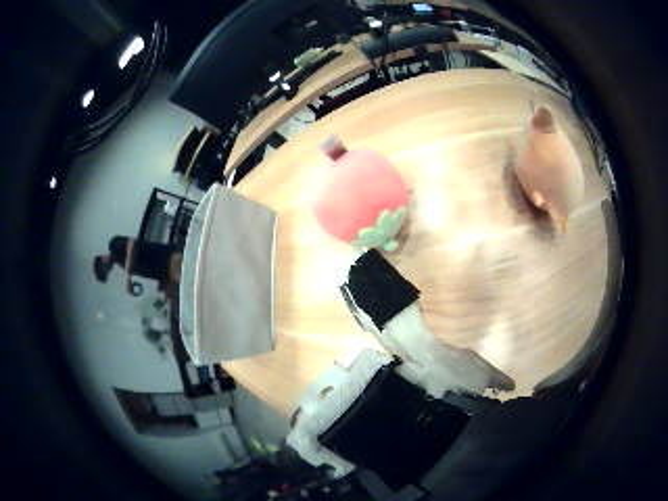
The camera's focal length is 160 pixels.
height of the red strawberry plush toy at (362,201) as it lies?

9.3 centimetres

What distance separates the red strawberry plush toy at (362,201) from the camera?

15.6 centimetres

